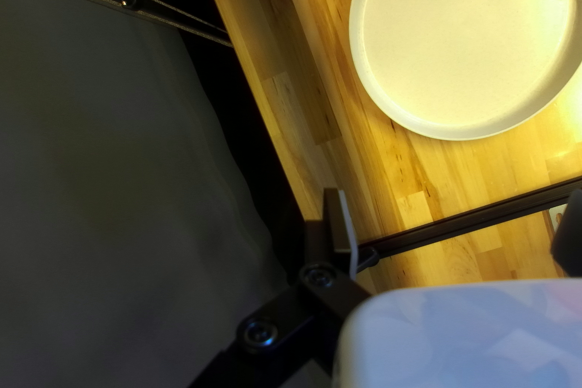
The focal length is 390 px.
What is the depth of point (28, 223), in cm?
32.9
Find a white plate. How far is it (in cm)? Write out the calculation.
Pixel: (467, 62)
Edges: (356, 70), (575, 70)
Apparent size = 575 - 356 = 219 px
Physical size ≈ 22.5 cm
Depth = focal length * physical size / apparent size = 390 * 22.5 / 219 = 40.1 cm
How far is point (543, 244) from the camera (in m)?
0.48
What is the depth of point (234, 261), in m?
0.56
